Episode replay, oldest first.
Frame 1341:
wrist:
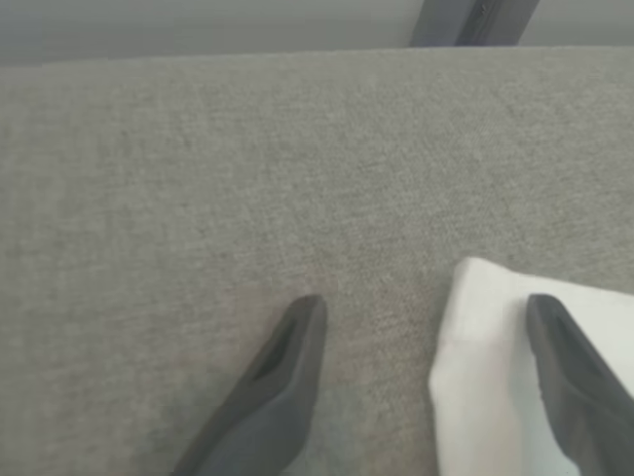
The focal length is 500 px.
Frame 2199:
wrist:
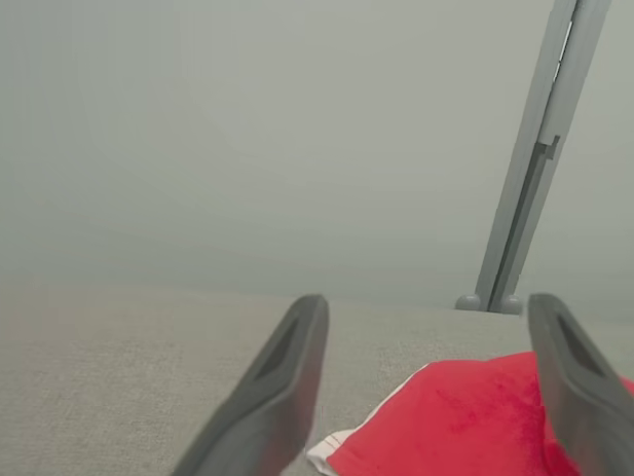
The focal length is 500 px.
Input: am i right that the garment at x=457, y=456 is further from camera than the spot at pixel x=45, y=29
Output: No
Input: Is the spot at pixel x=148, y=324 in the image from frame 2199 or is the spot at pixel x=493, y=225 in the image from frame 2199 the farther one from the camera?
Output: Comparing the spot at pixel x=148, y=324 in the image from frame 2199 with the spot at pixel x=493, y=225 in the image from frame 2199, the object at greater depth is the spot at pixel x=493, y=225 in the image from frame 2199.
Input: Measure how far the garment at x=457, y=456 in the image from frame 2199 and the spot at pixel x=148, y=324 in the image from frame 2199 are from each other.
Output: The distance from the garment at x=457, y=456 in the image from frame 2199 to the spot at pixel x=148, y=324 in the image from frame 2199 is 9.6 inches.
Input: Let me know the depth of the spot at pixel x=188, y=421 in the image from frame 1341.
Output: The distance between the lens and the spot at pixel x=188, y=421 in the image from frame 1341 is 3.5 inches.
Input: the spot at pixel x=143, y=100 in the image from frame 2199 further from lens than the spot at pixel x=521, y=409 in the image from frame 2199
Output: Yes
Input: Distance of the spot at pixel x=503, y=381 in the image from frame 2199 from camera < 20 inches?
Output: Yes
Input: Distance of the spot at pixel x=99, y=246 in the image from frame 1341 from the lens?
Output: Looking through the camera, the spot at pixel x=99, y=246 in the image from frame 1341 is about 4.1 inches away.
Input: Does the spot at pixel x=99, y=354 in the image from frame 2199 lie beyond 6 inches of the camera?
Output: Yes
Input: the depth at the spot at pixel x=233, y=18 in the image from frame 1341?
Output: The spot at pixel x=233, y=18 in the image from frame 1341 has a depth from the camera of 13.5 inches.
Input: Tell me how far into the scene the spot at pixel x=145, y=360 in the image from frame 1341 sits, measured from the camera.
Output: The range from the camera to the spot at pixel x=145, y=360 in the image from frame 1341 is 3.7 inches.
